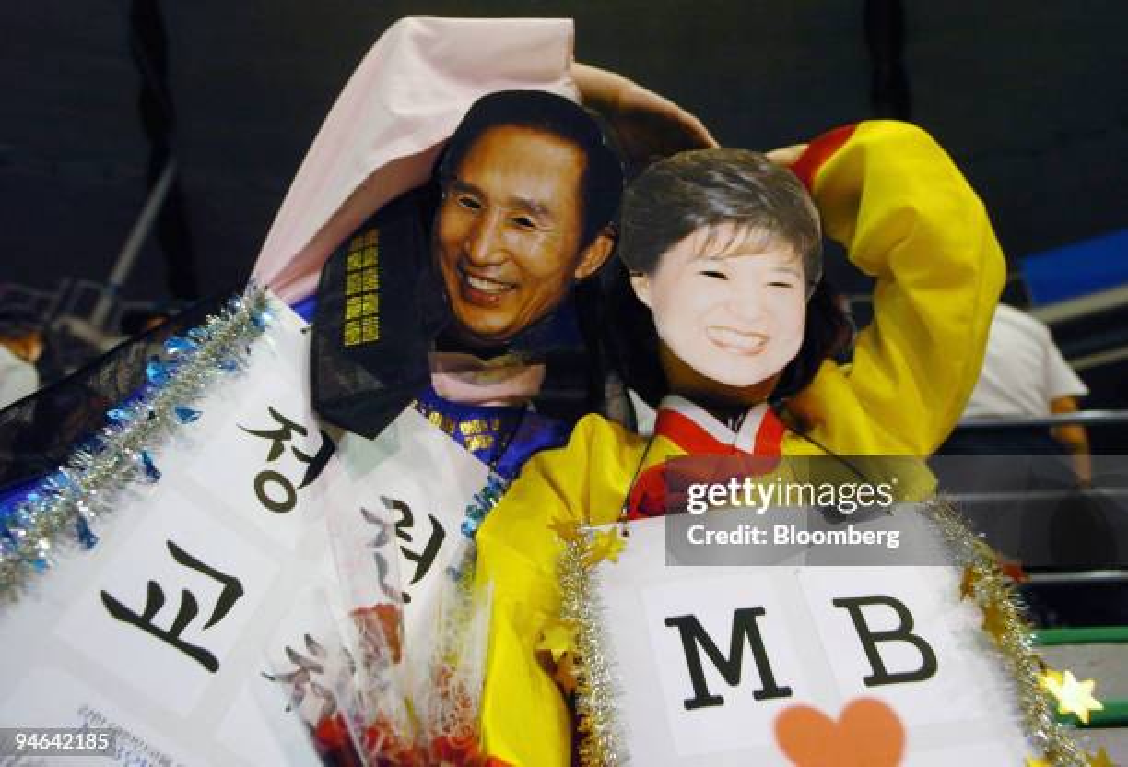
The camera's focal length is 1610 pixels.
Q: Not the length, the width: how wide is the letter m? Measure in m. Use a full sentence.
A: The estimated width of the letter m is 0.14 metres.
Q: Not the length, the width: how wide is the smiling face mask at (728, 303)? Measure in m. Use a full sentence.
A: The estimated width of the smiling face mask at (728, 303) is 0.18 metres.
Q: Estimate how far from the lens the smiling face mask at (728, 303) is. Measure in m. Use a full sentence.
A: The depth of the smiling face mask at (728, 303) is 1.73 metres.
